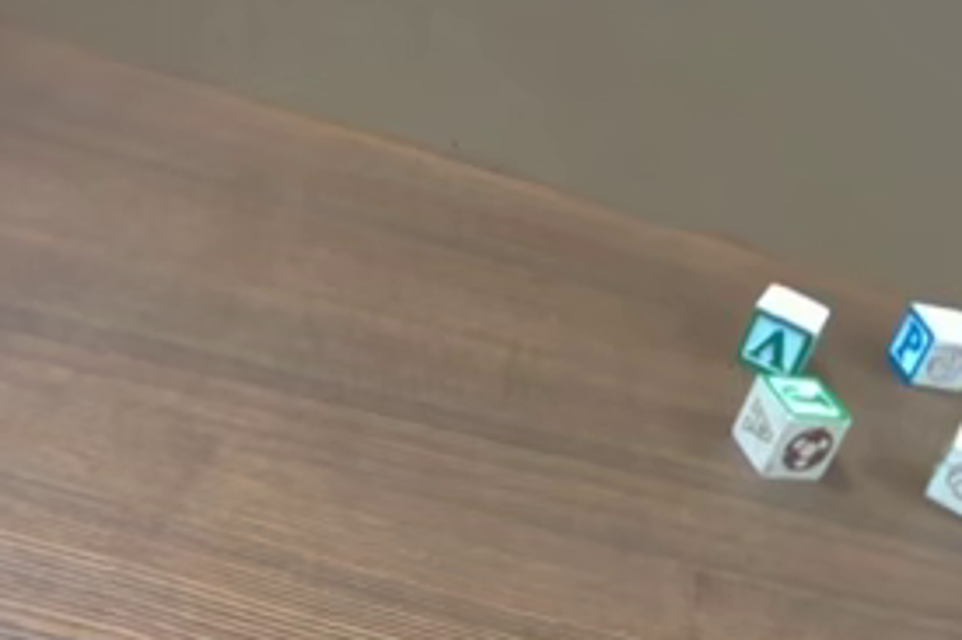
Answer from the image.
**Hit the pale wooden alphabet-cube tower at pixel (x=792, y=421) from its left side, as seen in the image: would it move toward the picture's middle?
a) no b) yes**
a

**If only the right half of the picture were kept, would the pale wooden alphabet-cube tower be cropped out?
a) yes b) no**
b

